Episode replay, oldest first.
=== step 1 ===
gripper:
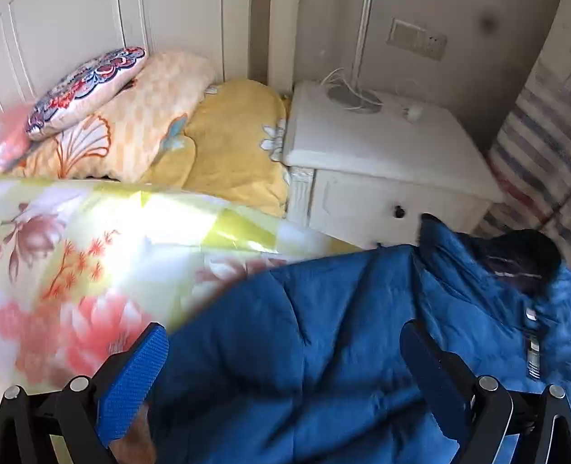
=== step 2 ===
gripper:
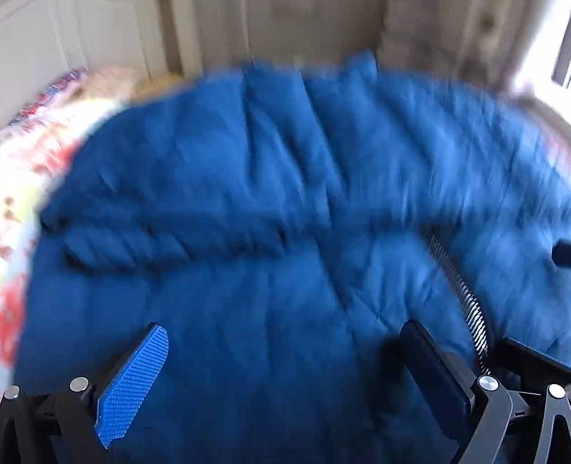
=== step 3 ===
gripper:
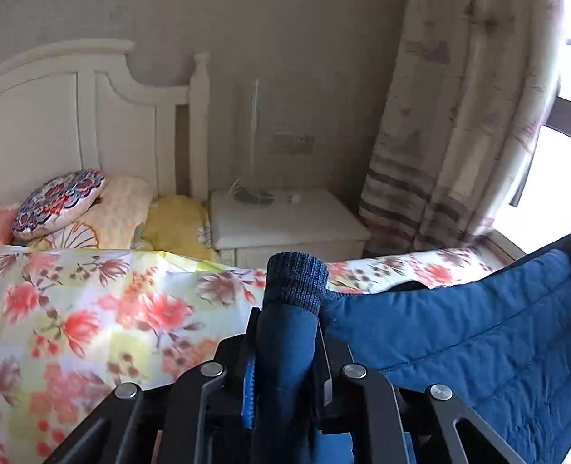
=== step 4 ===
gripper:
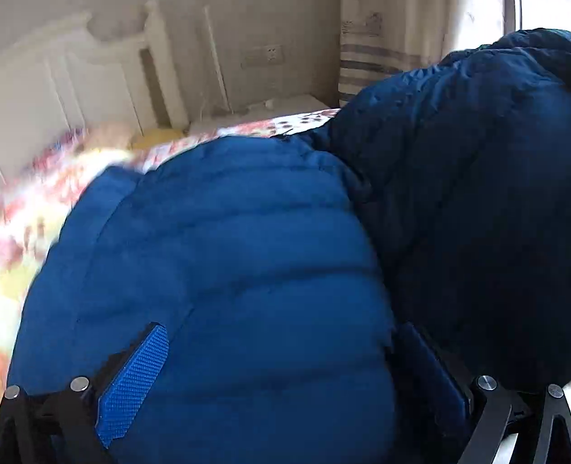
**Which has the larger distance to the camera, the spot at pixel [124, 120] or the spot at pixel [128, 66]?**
the spot at pixel [124, 120]

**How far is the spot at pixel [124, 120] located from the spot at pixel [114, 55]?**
28.5 cm

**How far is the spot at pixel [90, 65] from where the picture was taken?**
75.5 cm

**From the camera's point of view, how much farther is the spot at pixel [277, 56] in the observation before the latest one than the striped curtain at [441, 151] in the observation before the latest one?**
12.4 cm

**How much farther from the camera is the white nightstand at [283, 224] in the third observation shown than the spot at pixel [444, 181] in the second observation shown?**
77.9 cm

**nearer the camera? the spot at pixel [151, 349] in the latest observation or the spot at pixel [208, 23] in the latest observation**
the spot at pixel [151, 349] in the latest observation

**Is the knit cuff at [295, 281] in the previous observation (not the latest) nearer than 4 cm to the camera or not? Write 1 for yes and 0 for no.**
0

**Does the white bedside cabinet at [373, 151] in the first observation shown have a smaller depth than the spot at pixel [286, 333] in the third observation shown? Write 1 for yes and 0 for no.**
0

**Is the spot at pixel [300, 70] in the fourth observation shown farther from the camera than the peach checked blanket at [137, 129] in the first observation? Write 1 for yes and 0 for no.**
1

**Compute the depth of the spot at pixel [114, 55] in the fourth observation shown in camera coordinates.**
77.1 cm

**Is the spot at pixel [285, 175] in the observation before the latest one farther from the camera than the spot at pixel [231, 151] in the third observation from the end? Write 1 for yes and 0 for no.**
1

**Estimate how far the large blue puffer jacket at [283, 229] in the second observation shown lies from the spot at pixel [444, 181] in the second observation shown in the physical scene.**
10.1 cm

